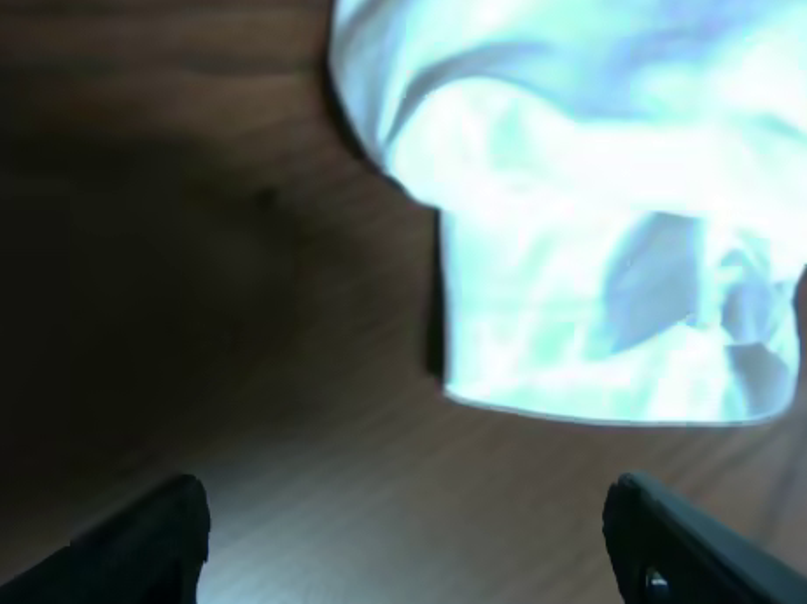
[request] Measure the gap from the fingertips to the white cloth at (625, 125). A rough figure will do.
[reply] around 0.12 meters
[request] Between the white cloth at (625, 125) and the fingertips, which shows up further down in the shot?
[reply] the fingertips
